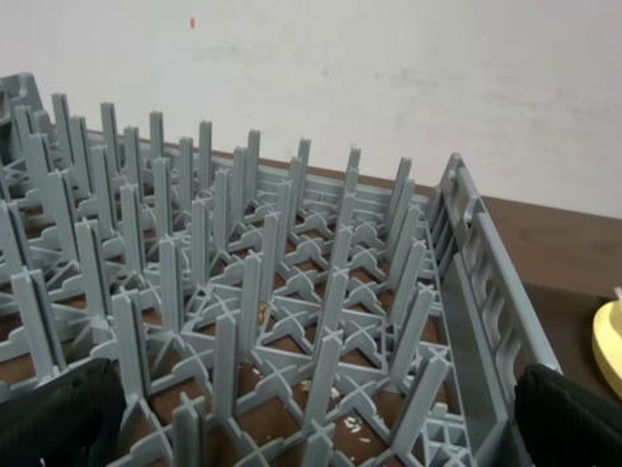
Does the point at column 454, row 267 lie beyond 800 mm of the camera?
no

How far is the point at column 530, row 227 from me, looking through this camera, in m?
0.553 m

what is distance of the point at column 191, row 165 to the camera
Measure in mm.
439 mm

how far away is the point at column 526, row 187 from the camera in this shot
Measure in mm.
610 mm

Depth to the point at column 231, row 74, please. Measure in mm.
563 mm

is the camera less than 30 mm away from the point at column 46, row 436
no

